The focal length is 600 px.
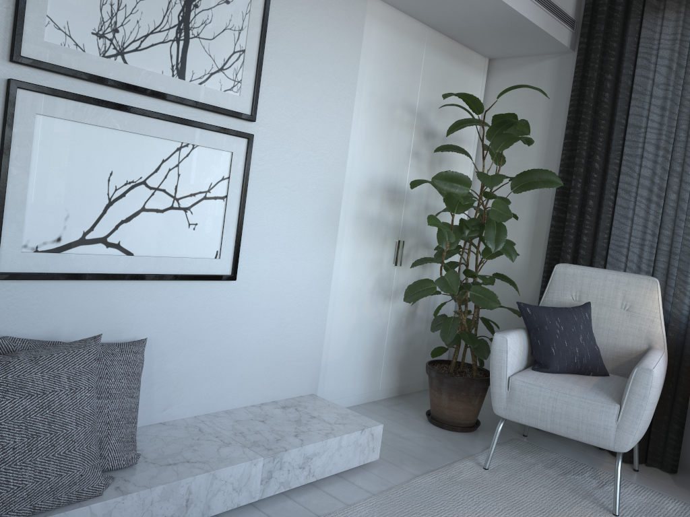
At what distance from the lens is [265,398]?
7.60ft

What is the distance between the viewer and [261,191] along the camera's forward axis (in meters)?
2.18

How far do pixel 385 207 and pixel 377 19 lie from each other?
86 centimetres

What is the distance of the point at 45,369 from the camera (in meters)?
1.45

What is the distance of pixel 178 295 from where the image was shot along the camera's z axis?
78.0 inches

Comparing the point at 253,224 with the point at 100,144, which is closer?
the point at 100,144

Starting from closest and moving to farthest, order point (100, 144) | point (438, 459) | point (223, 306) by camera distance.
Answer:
point (100, 144) < point (223, 306) < point (438, 459)

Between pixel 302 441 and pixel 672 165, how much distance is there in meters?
1.92

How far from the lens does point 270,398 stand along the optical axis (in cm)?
234

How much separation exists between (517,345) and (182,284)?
1.31 metres

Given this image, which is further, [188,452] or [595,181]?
[595,181]

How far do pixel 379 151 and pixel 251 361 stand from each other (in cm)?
115

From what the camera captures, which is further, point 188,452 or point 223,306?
point 223,306

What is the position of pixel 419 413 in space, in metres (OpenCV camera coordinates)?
(0.36, 0.87, 2.91)

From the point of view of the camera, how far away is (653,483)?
242cm

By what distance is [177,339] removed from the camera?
200 cm

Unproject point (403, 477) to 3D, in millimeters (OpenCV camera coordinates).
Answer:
(211, 882, 2166)

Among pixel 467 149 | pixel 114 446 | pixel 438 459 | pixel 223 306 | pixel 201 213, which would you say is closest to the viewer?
pixel 114 446

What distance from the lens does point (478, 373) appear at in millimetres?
2825

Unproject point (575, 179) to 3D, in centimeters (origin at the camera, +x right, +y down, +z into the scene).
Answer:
(110, -26, 285)

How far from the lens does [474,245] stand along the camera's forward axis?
2.87 meters

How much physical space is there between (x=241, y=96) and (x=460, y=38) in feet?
4.91

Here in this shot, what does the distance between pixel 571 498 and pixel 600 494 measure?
15 centimetres
